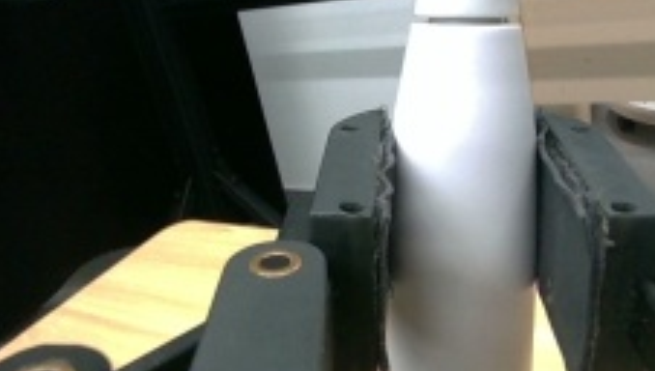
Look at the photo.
### Give me the depth of the point at column 99, row 15. Reply in plain English.
Close to 1.43 metres.

### Give me the depth of the point at column 499, row 355. Reply in plain English.
Close to 0.10 metres.

### Give me the depth of the point at column 650, row 334. Reply in plain English.
Close to 0.07 metres.

### Give me the depth of the point at column 326, row 91. Reply in plain English.
Close to 1.58 metres.

